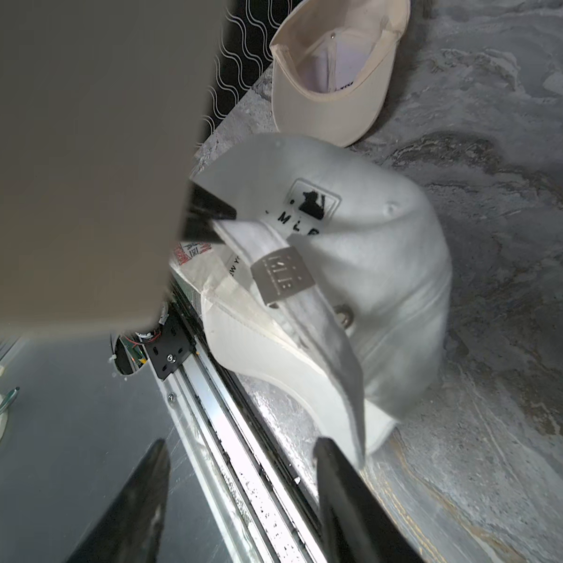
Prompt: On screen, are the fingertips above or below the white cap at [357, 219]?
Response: The fingertips appear below the white cap at [357, 219] in the shot.

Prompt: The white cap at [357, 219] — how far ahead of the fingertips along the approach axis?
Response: 3.8 inches ahead.

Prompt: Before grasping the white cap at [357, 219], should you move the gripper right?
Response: yep

